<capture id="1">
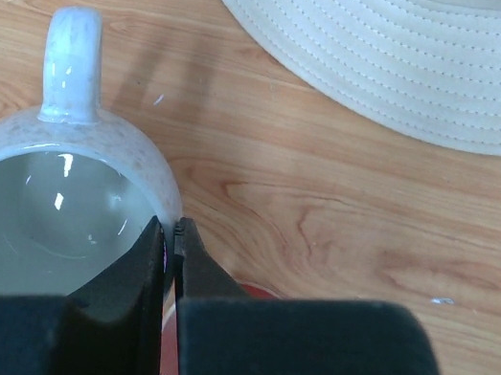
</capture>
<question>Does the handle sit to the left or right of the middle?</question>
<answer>Left</answer>
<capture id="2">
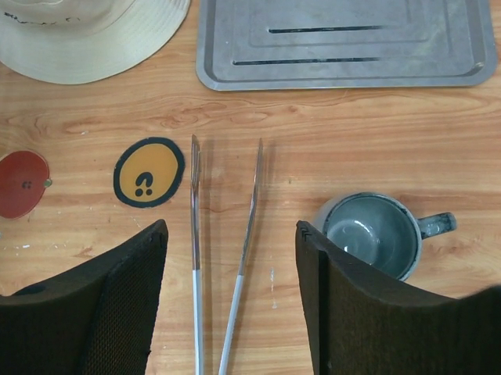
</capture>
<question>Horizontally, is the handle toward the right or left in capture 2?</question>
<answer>Right</answer>
